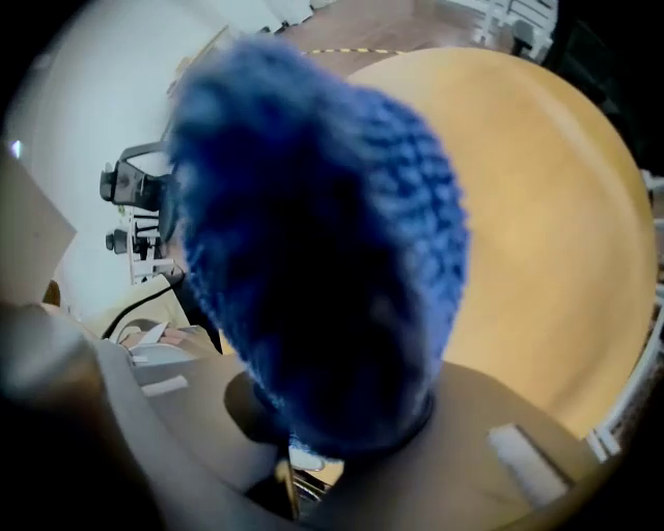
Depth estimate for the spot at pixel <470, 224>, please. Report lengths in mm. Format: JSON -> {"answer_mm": 102}
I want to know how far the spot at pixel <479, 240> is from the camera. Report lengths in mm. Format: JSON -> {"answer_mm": 100}
